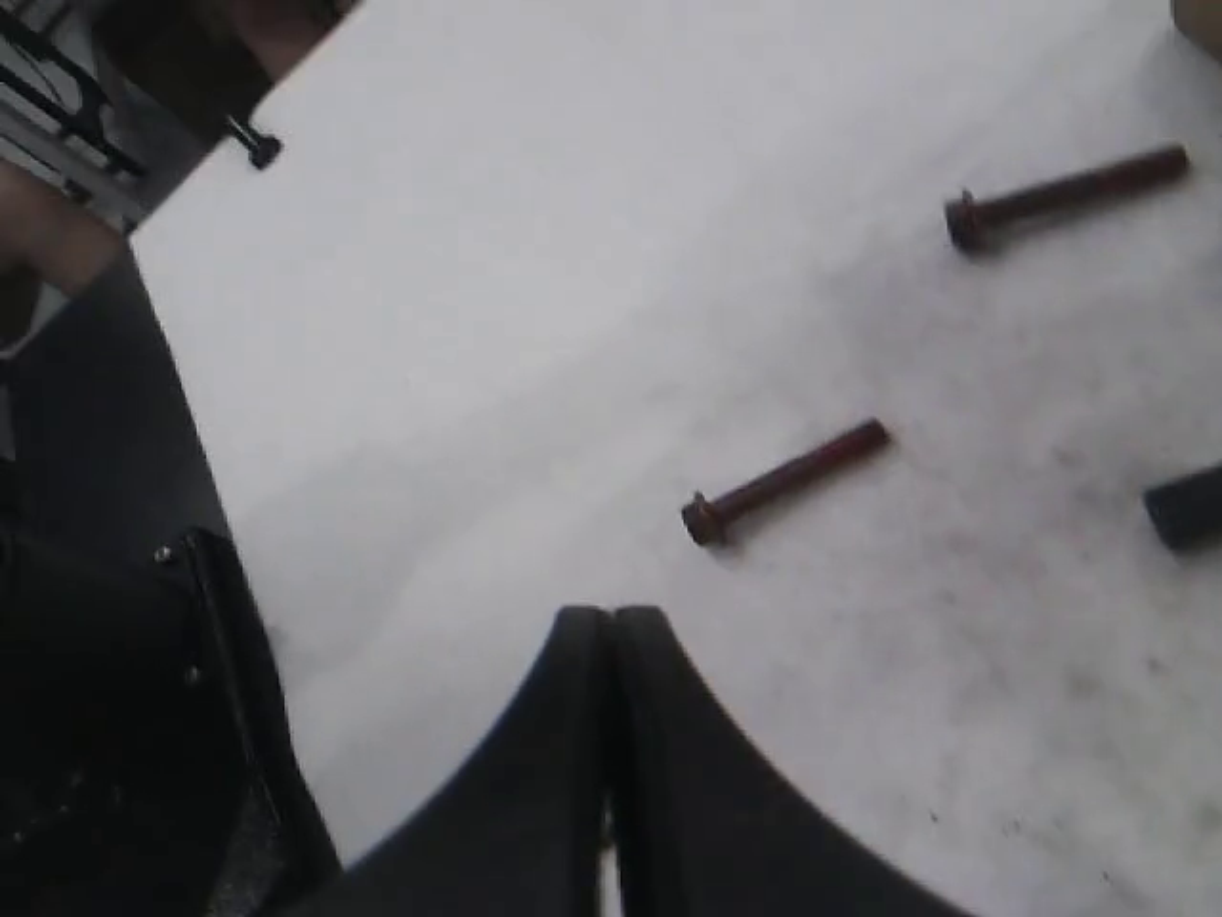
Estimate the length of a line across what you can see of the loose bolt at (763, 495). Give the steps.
Actual span ≈ 7.5 cm
Edge pixels: (686, 529), (891, 440)
Span in the image = √((891 − 686)² + (529 − 440)²) = 223 px
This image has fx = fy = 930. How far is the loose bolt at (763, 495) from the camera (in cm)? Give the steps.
Depth = focal length × actual span / span in the image = 930 × 7.5 / 223 = 31.3 cm
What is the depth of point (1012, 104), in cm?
34.7
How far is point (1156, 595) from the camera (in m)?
0.260
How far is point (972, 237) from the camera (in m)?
0.324
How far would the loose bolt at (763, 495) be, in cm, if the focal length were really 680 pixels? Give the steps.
Depth = focal length × actual span / span in the image = 680 × 7.5 / 223 = 22.9 cm
